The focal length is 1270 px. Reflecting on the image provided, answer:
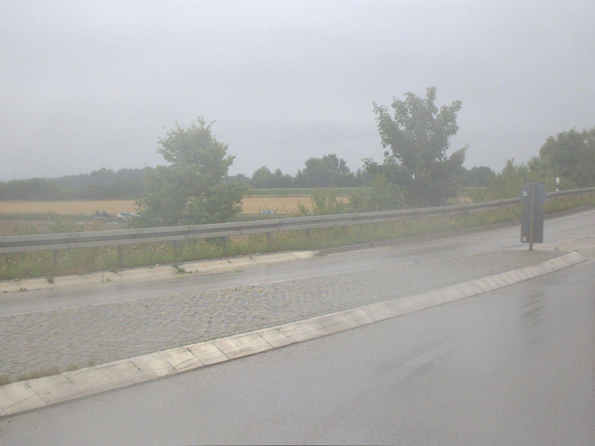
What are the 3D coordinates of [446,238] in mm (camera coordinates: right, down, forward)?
(4453, 441, 38075)

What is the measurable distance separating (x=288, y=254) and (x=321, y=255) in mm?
1286

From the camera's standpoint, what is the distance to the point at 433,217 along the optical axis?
131ft

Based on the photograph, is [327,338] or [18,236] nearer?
[327,338]

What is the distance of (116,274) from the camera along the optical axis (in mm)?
24319

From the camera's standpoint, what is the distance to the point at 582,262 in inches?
1043

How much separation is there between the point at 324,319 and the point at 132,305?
2864 millimetres

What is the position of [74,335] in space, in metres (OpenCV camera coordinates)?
(-2.26, 1.13, 12.88)

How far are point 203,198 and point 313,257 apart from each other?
22.9ft

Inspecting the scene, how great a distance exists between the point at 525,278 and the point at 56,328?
36.7 ft

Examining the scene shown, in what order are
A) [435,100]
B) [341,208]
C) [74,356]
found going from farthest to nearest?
[435,100], [341,208], [74,356]

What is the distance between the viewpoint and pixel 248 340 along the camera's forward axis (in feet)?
42.0

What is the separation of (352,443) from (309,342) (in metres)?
5.34

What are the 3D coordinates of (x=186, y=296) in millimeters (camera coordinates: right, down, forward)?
(-1548, 1018, 17684)

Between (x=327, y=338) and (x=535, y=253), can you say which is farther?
(x=535, y=253)

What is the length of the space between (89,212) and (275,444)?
930 inches

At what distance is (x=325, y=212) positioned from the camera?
39182 mm

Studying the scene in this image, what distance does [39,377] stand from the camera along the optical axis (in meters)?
9.82

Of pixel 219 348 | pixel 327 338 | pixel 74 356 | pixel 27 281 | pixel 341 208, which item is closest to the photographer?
pixel 74 356

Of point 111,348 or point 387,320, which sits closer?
point 111,348

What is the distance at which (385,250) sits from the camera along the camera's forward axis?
3305 centimetres

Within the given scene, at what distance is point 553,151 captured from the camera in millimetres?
79763

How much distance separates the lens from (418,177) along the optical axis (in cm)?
4967
